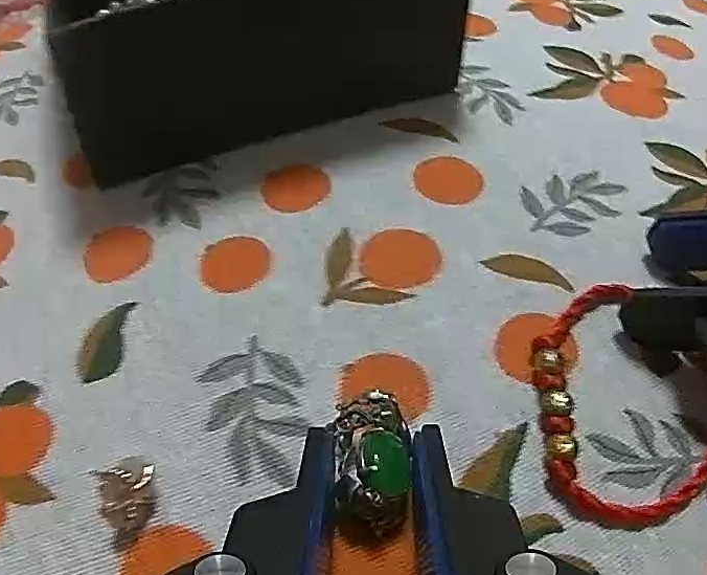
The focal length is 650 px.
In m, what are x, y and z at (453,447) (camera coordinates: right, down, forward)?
(0.022, 0.035, 0.136)

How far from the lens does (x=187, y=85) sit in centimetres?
17.2

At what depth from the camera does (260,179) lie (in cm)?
18.9

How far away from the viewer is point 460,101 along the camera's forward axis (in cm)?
21.5

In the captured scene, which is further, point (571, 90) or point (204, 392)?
point (571, 90)

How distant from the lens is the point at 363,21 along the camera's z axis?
179 mm

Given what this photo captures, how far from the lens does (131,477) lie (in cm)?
13.1

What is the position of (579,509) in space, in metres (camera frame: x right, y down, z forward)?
(0.048, 0.048, 0.126)

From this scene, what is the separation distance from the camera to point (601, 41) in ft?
0.815

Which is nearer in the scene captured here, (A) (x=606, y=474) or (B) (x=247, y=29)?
(A) (x=606, y=474)

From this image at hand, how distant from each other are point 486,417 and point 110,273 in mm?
105

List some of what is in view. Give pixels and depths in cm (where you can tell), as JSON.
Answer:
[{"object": "tablecloth", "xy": [270, 328], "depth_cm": 15.6}, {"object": "black box", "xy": [258, 66], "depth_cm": 17.7}, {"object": "green ring", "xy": [377, 474]}]

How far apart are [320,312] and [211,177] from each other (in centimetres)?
6.1

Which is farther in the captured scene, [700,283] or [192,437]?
[700,283]

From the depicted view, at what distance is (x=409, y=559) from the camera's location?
0.396 ft

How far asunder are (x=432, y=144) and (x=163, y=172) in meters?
0.085

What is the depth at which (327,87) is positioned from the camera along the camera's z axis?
0.194 metres
